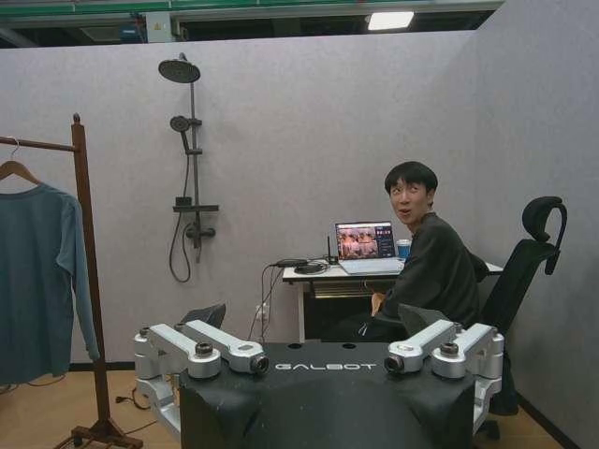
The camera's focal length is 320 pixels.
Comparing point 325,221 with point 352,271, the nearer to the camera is point 352,271.
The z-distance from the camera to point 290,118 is 1.91m.
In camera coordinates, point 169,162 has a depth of 1.93m.
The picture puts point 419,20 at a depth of 3.35m.
